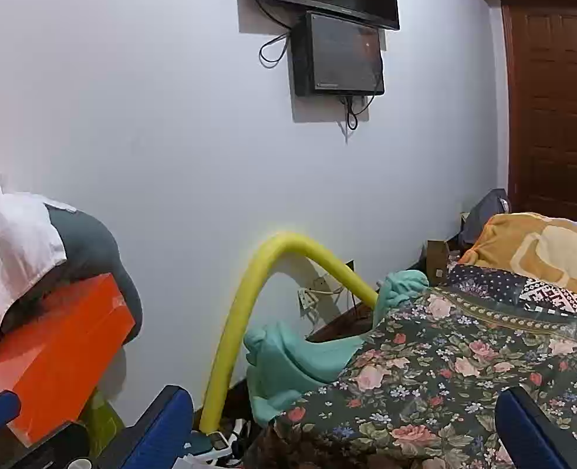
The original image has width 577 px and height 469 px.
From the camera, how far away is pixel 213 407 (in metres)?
1.032

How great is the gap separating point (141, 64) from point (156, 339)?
0.741 metres

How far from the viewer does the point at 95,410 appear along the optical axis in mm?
393

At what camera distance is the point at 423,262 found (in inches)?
76.71

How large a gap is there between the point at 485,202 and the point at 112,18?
2.191 meters

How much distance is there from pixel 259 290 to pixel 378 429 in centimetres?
73.6

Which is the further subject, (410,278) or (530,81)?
(530,81)

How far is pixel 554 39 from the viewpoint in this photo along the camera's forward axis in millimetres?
1975

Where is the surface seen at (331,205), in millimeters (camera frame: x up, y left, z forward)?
(112, -162, 1365)

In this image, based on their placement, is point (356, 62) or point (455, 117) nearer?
point (356, 62)

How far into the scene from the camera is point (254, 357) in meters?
0.976

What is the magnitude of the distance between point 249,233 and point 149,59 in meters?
0.608

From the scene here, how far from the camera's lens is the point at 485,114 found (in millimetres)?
2363

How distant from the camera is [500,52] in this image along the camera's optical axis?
7.704 ft

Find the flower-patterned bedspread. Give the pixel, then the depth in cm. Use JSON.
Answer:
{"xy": [469, 401], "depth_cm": 43.4}

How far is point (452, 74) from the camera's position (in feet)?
6.269

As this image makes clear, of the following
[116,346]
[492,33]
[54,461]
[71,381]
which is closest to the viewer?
[54,461]

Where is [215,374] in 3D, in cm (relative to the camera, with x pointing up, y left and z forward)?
(-42.6, 23.6, 105.4)
